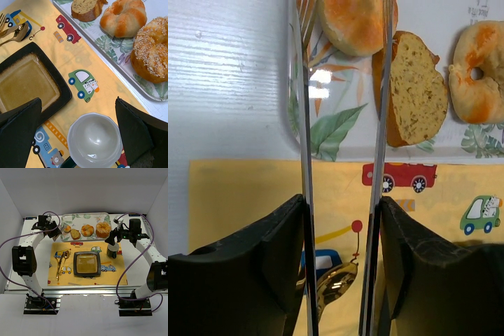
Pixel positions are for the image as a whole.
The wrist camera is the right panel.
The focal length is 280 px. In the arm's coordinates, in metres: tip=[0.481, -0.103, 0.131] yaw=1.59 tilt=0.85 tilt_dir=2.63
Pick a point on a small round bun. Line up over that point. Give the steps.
Small round bun: at (355, 24)
Going straight down, the gripper lands at: (285, 170)
Gap right in the image ≈ 0.044 m
Gap up in the image ≈ 0.115 m
Image right, in the arm's axes = (cos(yaw), sin(yaw)) = (cos(1.59), sin(1.59)) = (-0.019, 1.000)
Image up, in the arm's axes = (-sin(yaw), cos(yaw)) = (-1.000, -0.019)
Move = gap right × image right + gap up × image up = 0.044 × (-0.019, 1.000) + 0.115 × (-1.000, -0.019) = (-0.116, 0.042) m
New position = tip + move = (0.481, -0.103) + (-0.116, 0.042) = (0.365, -0.061) m
Distance to move = √((-0.116)² + 0.042²) = 0.123 m
Lined up before moving (within 0.02 m)? 0.123 ≥ 0.02, so no
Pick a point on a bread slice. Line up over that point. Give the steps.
Bread slice: at (414, 91)
Going straight down, the gripper lands at: (285, 170)
Gap right in the image ≈ 0.115 m
Gap up in the image ≈ 0.071 m
Image right, in the arm's axes = (cos(yaw), sin(yaw)) = (cos(1.59), sin(1.59)) = (-0.019, 1.000)
Image up, in the arm's axes = (-sin(yaw), cos(yaw)) = (-1.000, -0.019)
Move = gap right × image right + gap up × image up = 0.115 × (-0.019, 1.000) + 0.071 × (-1.000, -0.019) = (-0.073, 0.114) m
New position = tip + move = (0.481, -0.103) + (-0.073, 0.114) = (0.408, 0.011) m
Distance to move = √((-0.073)² + 0.114²) = 0.135 m
Lined up before moving (within 0.02 m)? 0.135 ≥ 0.02, so no
